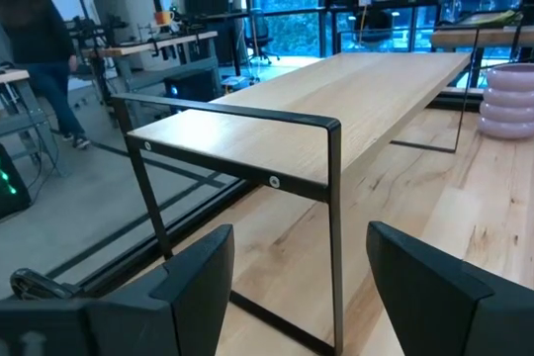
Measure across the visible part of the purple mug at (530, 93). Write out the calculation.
Actual span ≈ 12.1 cm
Edge pixels: (530, 63), (530, 135)
Span in the image = 135 - 63 = 72 px
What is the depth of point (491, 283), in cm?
6.3
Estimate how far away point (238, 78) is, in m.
4.297
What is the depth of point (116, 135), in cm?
365.9
